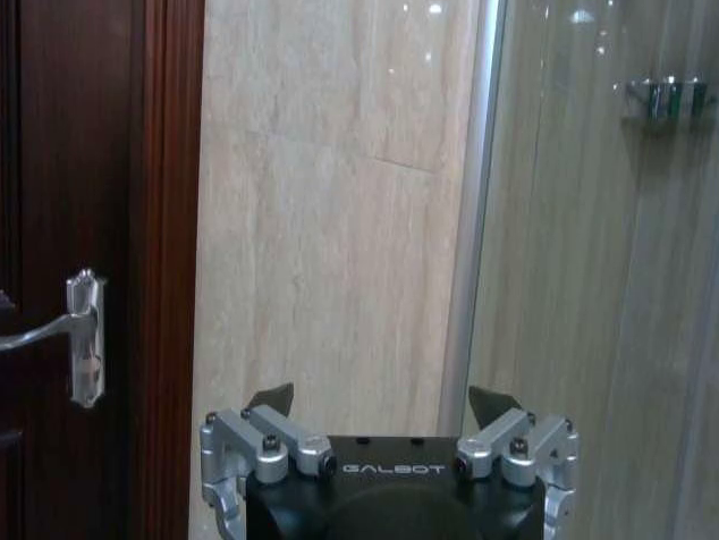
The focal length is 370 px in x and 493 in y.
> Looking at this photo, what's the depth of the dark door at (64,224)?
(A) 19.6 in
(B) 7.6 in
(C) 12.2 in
(A)
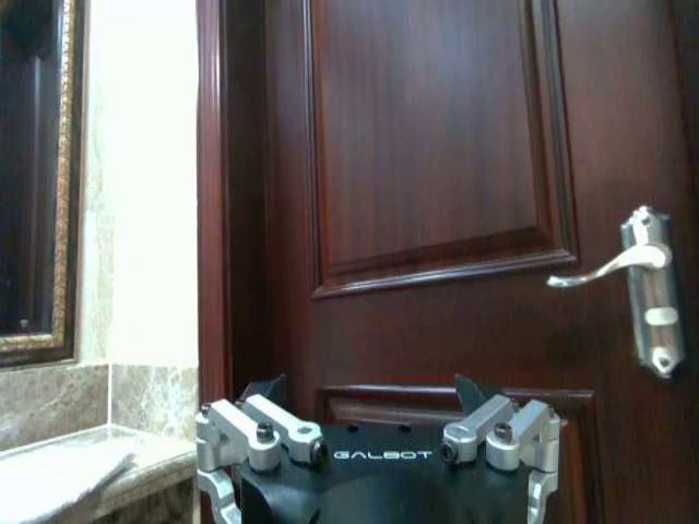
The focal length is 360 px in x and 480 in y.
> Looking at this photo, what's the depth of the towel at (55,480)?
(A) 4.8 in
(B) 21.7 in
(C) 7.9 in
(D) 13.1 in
(B)
